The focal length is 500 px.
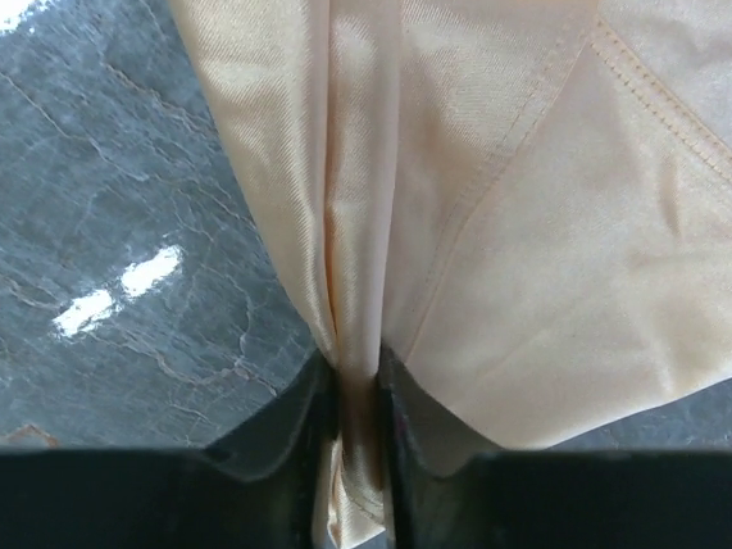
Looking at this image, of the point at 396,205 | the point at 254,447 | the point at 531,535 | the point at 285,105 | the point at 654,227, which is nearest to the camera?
the point at 531,535

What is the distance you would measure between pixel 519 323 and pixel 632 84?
7.7 cm

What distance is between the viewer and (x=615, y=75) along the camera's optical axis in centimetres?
14.2

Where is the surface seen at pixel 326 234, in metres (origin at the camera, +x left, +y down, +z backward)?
(0.010, -0.010, -0.127)

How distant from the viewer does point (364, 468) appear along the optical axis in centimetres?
13.4

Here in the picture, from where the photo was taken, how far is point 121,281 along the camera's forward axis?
0.440 feet

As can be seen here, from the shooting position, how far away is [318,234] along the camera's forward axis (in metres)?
0.126

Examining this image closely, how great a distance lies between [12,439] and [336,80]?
138 millimetres

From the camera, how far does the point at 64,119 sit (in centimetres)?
11.7

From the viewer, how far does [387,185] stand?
0.432 ft

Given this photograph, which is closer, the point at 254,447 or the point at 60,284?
the point at 254,447

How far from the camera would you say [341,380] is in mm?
130

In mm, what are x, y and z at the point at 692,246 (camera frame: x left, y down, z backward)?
(-107, -9, -164)

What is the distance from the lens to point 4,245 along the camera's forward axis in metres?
0.124

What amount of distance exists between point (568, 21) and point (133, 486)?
146 millimetres

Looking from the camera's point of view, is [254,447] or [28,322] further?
[28,322]

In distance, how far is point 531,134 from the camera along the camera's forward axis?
142 millimetres

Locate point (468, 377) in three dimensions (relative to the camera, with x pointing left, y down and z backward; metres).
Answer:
(-0.034, 0.034, -0.166)

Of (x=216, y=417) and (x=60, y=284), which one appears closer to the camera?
(x=60, y=284)

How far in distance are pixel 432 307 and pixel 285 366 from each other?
0.049 metres

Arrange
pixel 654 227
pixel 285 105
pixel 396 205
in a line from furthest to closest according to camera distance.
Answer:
pixel 654 227 > pixel 396 205 > pixel 285 105

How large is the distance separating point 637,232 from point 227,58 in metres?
0.131

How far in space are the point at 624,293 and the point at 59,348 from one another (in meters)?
0.174
